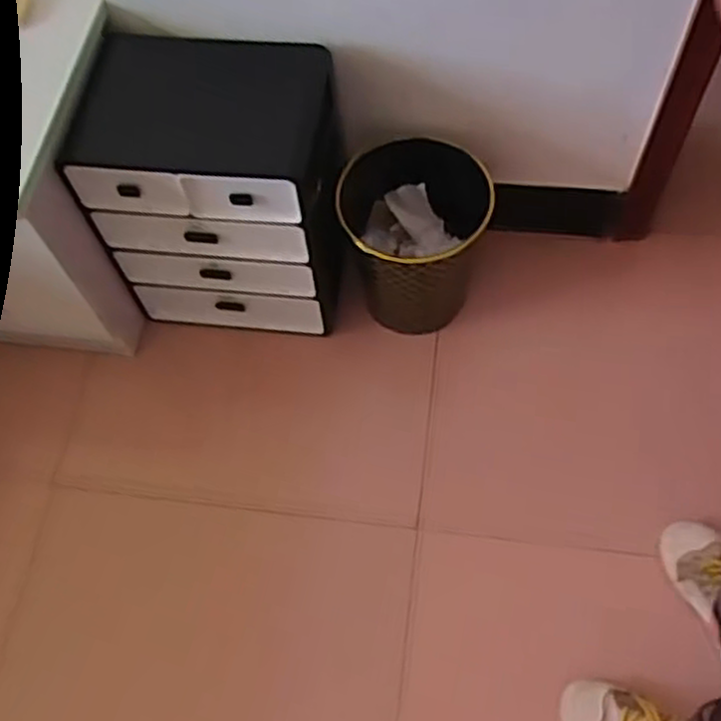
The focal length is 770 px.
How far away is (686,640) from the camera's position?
111.6cm

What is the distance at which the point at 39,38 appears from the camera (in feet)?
3.79

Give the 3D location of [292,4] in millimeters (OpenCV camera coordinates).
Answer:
(-88, -462, 999)

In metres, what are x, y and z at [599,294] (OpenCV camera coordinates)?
(0.411, -0.114, 1.327)

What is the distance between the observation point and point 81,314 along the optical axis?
3.855 ft

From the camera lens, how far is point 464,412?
1.35 m

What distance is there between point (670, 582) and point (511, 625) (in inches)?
9.52

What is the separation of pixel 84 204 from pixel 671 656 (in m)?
1.05

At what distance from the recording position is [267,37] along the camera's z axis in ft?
3.50

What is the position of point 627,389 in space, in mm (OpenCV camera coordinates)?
(459, 50, 1323)

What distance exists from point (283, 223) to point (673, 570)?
736 millimetres

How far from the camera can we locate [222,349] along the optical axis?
1369 mm

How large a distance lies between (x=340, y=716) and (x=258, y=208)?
2.435 ft

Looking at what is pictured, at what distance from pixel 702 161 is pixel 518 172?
28.8 centimetres

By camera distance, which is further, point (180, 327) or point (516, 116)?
point (180, 327)

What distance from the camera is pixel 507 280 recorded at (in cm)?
132.7

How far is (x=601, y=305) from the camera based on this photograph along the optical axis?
52.11 inches

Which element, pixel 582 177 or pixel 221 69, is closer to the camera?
pixel 221 69

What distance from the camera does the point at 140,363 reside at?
1.37 metres

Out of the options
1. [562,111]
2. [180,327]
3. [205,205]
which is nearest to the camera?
[205,205]

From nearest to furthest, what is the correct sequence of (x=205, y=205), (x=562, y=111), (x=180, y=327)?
(x=205, y=205)
(x=562, y=111)
(x=180, y=327)

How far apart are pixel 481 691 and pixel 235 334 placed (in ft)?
2.29
